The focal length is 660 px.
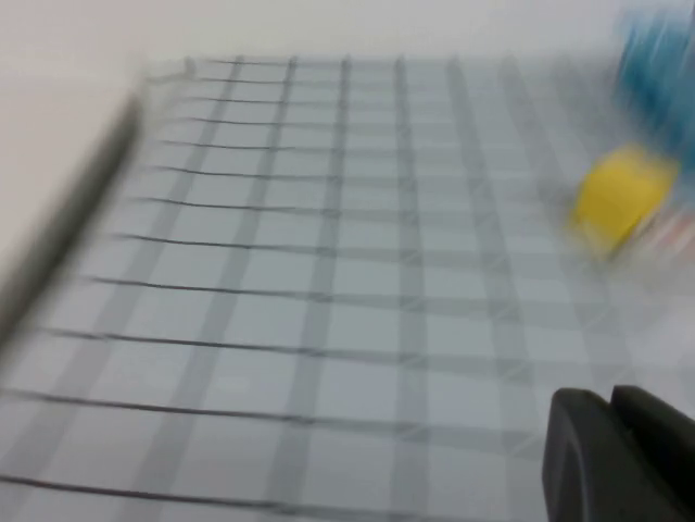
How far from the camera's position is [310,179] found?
0.46 metres

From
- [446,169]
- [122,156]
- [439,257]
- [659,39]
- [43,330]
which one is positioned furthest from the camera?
[122,156]

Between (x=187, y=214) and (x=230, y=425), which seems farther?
(x=187, y=214)

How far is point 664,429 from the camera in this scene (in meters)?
0.10

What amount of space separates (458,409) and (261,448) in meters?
0.09

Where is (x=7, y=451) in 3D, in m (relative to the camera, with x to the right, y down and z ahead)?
(-0.133, 0.071, 0.257)

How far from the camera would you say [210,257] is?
37.5 centimetres

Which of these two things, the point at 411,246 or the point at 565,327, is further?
the point at 411,246

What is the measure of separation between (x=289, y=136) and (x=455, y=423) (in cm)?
29.6

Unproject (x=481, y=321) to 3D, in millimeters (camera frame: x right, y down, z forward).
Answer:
(67, 27, 340)

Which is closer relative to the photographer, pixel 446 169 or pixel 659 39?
pixel 446 169

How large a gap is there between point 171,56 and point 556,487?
2.022ft

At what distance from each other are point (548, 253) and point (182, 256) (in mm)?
213

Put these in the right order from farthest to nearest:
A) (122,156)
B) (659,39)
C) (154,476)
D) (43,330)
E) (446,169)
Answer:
(122,156)
(659,39)
(446,169)
(43,330)
(154,476)

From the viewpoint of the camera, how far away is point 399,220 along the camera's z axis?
41.5 cm

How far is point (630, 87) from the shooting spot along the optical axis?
1.911 feet

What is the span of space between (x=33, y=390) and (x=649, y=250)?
0.32 m

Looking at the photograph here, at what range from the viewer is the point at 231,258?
1.230 ft

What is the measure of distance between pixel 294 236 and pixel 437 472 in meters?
0.18

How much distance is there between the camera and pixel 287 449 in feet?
0.88

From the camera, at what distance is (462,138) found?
0.51 metres

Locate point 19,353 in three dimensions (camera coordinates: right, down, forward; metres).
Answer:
(-0.163, 0.042, 0.328)

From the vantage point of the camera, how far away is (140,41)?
63.2cm
